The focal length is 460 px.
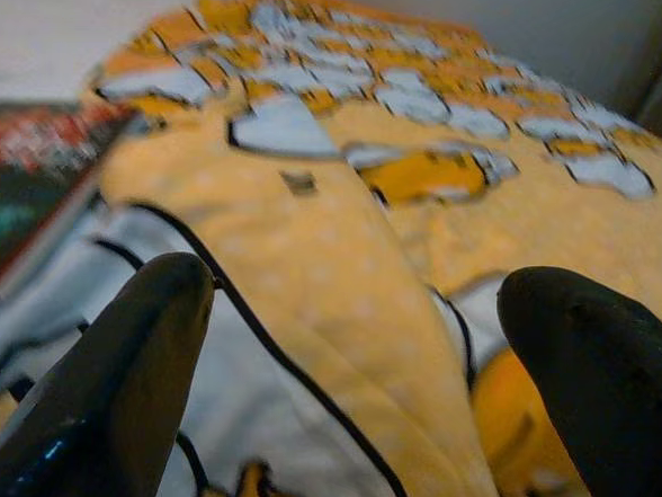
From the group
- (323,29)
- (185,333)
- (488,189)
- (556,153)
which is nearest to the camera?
(185,333)

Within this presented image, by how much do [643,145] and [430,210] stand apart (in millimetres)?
474

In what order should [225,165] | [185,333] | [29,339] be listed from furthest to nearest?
[225,165], [29,339], [185,333]

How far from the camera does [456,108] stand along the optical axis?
0.66 m

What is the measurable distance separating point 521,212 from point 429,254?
13.3cm

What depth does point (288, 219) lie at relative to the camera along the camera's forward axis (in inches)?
10.95

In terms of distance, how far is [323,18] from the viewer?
104.0cm

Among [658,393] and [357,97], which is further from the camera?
[357,97]

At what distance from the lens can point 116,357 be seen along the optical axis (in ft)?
0.21

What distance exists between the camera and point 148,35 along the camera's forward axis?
0.67 m

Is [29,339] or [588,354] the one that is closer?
[588,354]

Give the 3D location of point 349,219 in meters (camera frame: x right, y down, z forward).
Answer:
(0.012, -0.018, 0.289)

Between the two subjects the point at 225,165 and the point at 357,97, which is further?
the point at 357,97

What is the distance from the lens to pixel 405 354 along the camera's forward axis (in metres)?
0.25

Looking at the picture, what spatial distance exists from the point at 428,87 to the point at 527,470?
0.60 meters

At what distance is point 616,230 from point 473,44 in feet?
2.78

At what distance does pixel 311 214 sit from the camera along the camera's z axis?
284mm

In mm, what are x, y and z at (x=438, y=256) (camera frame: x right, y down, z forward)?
(83, 6, 350)

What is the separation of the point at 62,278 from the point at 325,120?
363 mm

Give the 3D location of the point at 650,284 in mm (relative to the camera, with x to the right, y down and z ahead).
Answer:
(267, 30, 380)

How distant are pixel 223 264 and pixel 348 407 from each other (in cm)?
10.6

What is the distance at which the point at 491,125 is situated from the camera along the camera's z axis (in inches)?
24.34

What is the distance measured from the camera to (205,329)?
103mm
